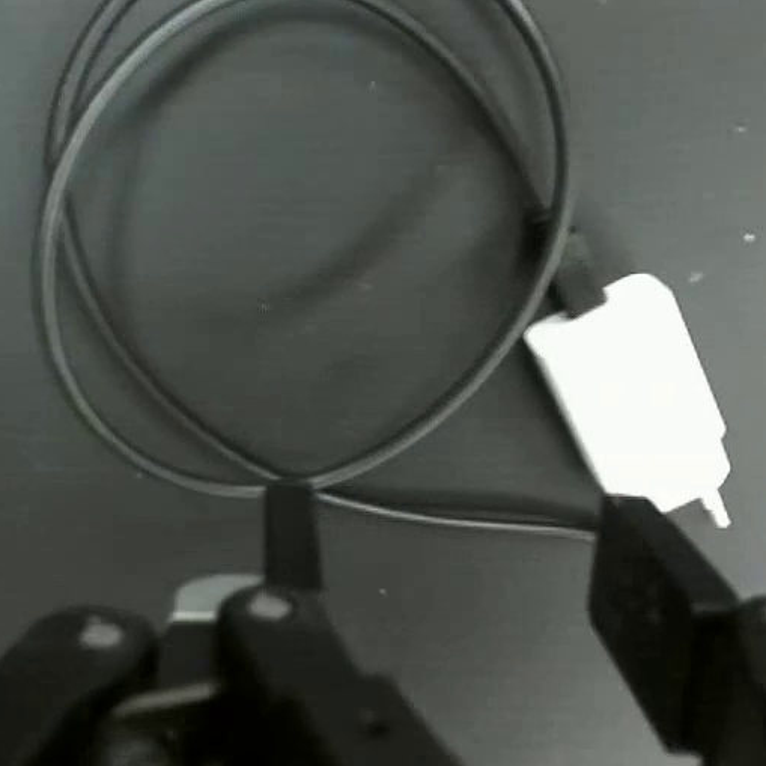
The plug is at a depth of 31.8 centimeters.
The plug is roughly 4.1 centimeters across.
